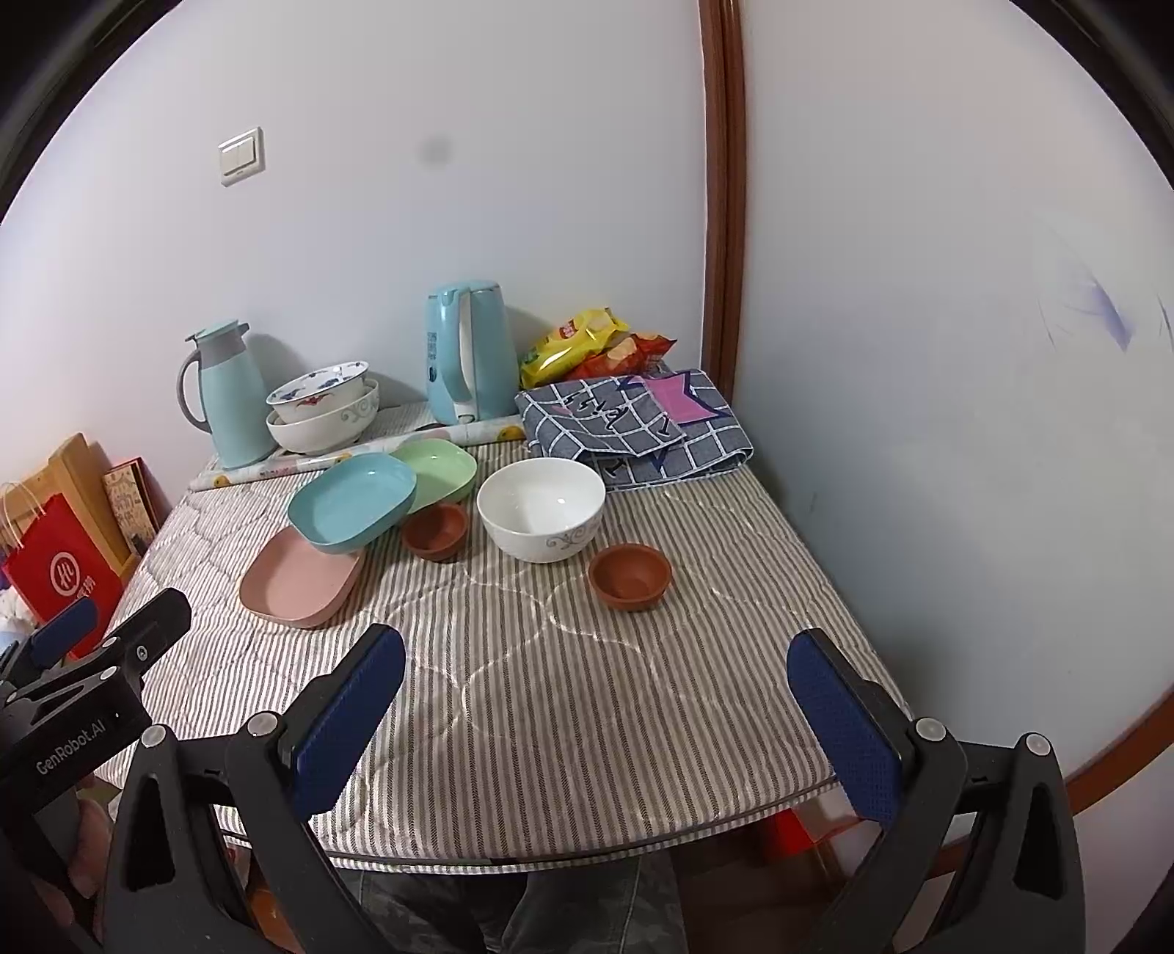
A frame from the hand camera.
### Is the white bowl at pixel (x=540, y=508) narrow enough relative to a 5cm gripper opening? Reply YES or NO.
NO

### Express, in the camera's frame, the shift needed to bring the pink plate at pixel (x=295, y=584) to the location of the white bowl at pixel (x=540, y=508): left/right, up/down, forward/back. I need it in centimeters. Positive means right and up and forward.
(+26.2, +8.1, +6.6)

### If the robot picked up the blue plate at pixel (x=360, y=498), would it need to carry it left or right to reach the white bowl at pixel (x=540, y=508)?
right

